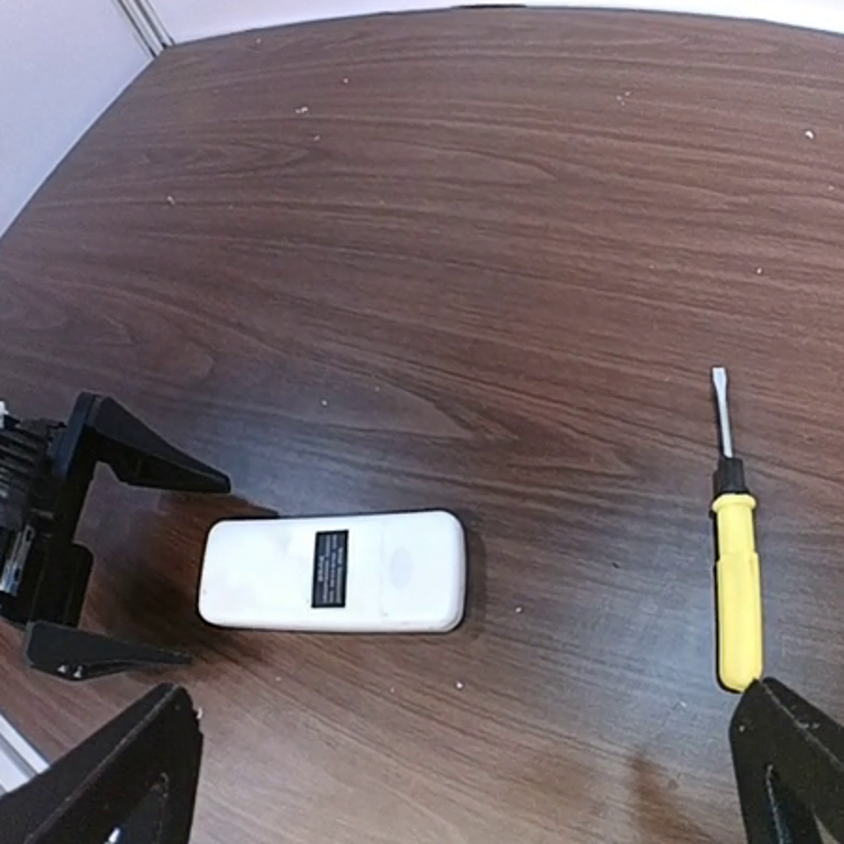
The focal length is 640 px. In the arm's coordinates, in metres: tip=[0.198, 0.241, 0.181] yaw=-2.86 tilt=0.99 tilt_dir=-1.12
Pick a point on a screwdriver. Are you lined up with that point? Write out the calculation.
Screwdriver: pixel (738, 567)
Going straight down, the gripper lands at: (578, 734)
Gap right in the picture ≈ 0.073 m
Gap up in the picture ≈ 0.060 m
Picture right, in the arm's axes = (cos(yaw), sin(yaw)) = (cos(-2.86), sin(-2.86)) = (-0.961, -0.278)
Picture up, in the arm's axes = (-sin(yaw), cos(yaw)) = (0.278, -0.961)
Move = gap right · picture right + gap up · picture up = 0.073 · (-0.961, -0.278) + 0.060 · (0.278, -0.961) = (-0.053, -0.078) m
Goal = tip + move = (0.198, 0.241) + (-0.053, -0.078) = (0.145, 0.163) m
Distance to move = √((-0.053)² + (-0.078)²) = 0.094 m
Lined up (within 0.02 m)? 0.094 ≥ 0.02, so no
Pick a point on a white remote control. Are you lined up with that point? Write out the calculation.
White remote control: pixel (349, 572)
Going straight down, the gripper lands at: (578, 734)
Gap right in the picture ≈ -0.094 m
Gap up in the picture ≈ 0.074 m
Picture right, in the arm's axes = (cos(yaw), sin(yaw)) = (cos(-2.86), sin(-2.86)) = (-0.961, -0.278)
Picture up, in the arm's axes = (-sin(yaw), cos(yaw)) = (0.278, -0.961)
Move = gap right · picture right + gap up · picture up = -0.094 · (-0.961, -0.278) + 0.074 · (0.278, -0.961) = (0.111, -0.045) m
Goal = tip + move = (0.198, 0.241) + (0.111, -0.045) = (0.309, 0.196) m
Distance to move = √(0.111² + (-0.045)²) = 0.120 m
Lined up (within 0.02 m)? 0.120 ≥ 0.02, so no
